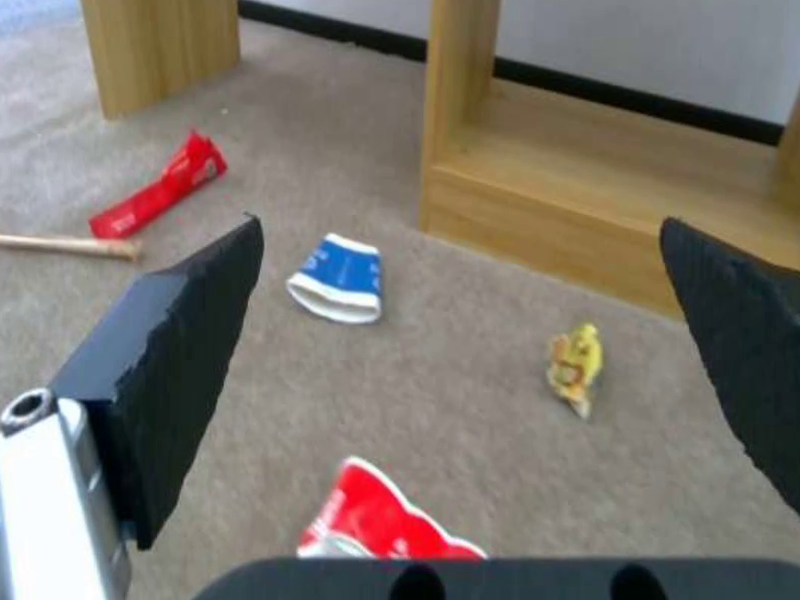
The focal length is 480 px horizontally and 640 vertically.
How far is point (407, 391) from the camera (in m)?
0.541
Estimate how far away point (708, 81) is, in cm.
112.1
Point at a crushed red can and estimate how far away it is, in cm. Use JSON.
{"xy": [196, 164], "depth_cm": 79.7}
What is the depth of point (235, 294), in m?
0.112
